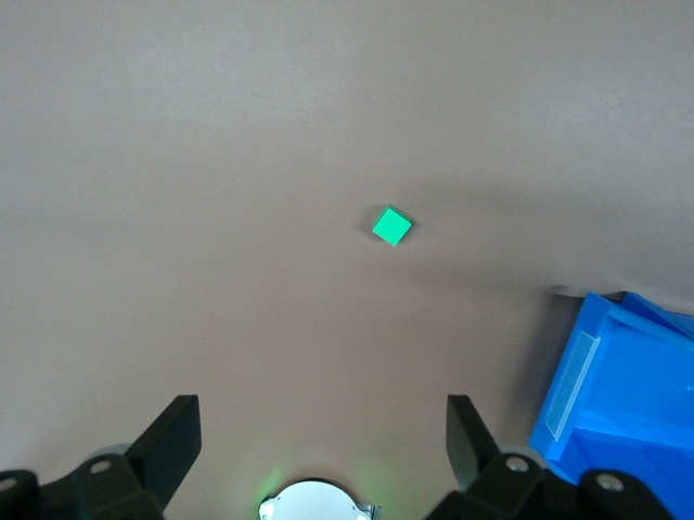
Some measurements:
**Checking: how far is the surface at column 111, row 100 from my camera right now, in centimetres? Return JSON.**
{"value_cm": 53.3}

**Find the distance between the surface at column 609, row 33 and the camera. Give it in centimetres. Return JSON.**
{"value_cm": 47.1}

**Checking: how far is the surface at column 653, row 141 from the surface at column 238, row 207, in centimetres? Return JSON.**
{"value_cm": 52.3}

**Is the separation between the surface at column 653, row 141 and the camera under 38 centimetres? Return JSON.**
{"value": false}

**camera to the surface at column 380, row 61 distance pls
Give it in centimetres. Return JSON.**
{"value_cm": 49.6}

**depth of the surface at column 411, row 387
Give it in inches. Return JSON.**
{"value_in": 24.5}

